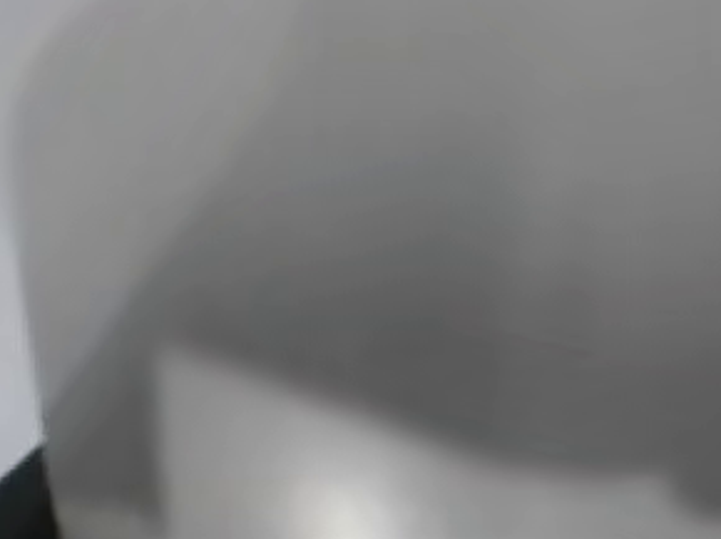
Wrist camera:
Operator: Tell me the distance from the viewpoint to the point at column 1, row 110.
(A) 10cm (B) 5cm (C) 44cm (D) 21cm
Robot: D
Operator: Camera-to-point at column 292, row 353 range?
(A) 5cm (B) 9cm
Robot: B
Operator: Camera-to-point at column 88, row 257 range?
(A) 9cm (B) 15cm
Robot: A
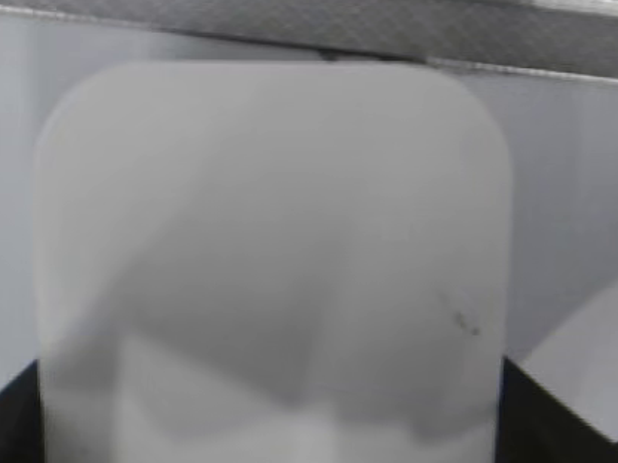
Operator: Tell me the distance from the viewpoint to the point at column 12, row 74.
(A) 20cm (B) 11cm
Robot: B
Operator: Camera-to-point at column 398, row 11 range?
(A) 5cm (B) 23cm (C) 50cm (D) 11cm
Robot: D
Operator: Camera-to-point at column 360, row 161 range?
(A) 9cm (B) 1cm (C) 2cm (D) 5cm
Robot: A
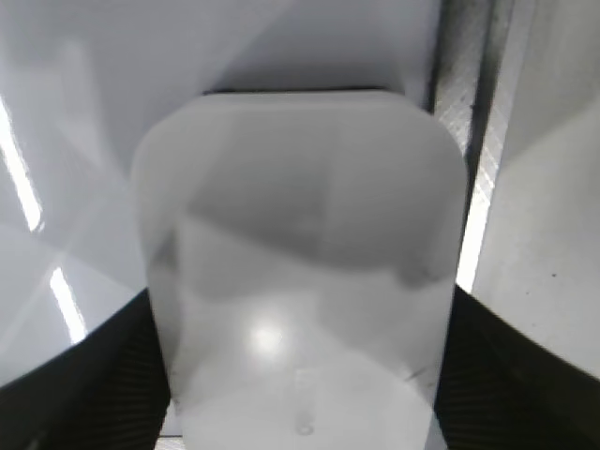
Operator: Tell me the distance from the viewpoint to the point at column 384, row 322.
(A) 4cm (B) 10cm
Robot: B
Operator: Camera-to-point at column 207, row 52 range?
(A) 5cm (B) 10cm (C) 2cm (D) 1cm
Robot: B
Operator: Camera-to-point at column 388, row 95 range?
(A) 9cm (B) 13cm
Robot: A
